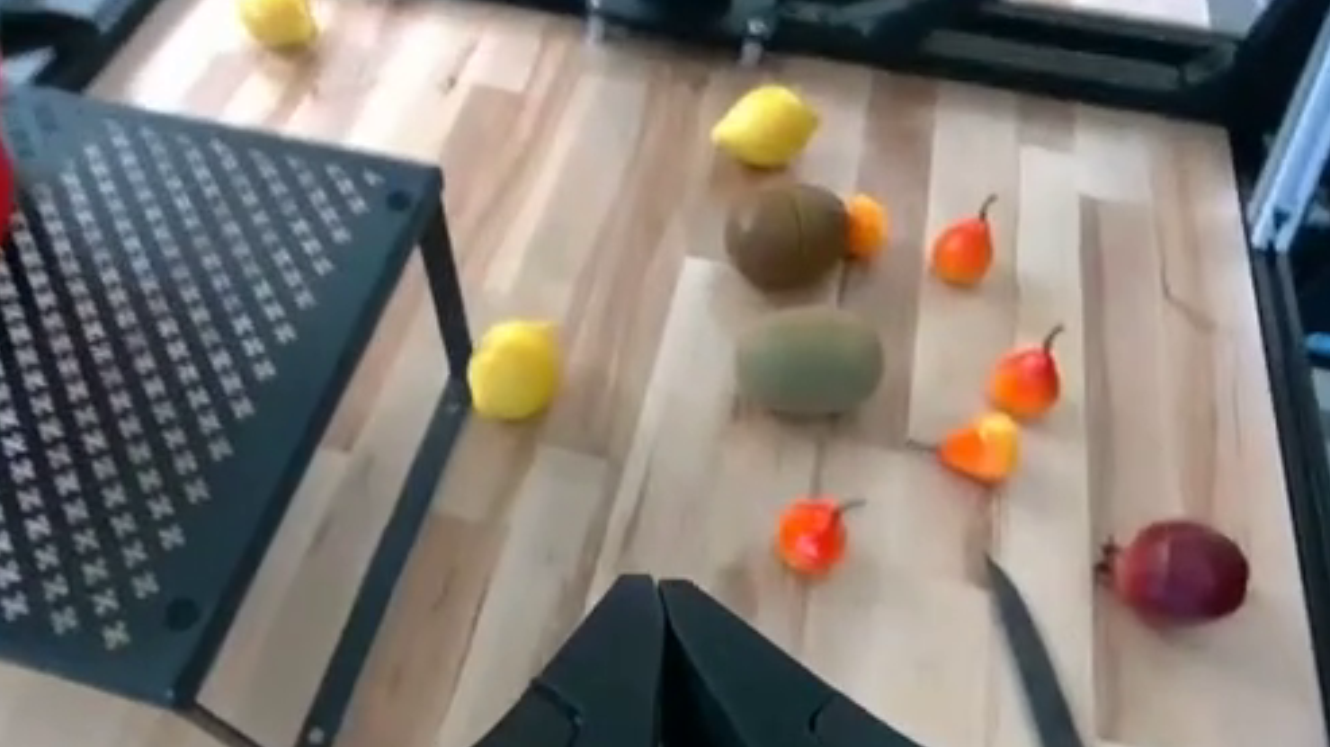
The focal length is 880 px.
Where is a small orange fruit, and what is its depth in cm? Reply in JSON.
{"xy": [867, 217], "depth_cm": 47.9}
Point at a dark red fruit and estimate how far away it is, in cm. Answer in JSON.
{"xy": [1172, 575], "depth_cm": 36.2}
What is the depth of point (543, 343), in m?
0.426
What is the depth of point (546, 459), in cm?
43.1
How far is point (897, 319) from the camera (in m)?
0.475
